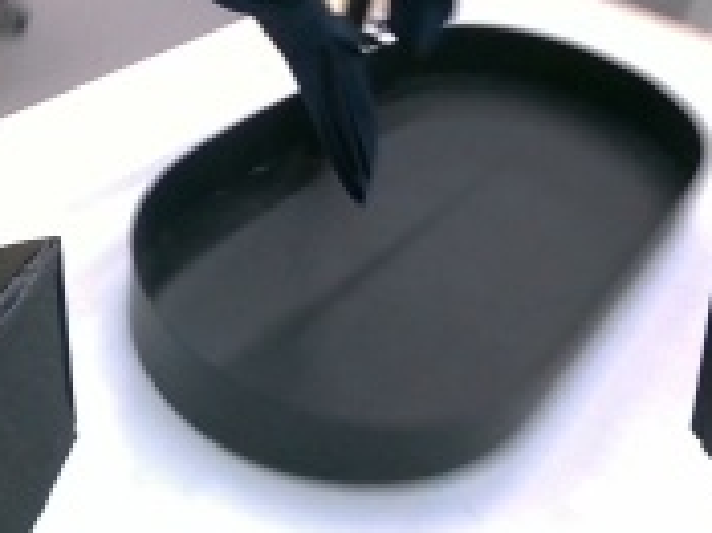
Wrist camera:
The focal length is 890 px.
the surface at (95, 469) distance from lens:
0.255 meters
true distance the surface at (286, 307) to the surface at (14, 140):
0.153 meters
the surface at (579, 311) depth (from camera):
0.347 meters
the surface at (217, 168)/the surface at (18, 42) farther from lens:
the surface at (18, 42)
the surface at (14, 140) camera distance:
0.378 meters
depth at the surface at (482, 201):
0.397 meters
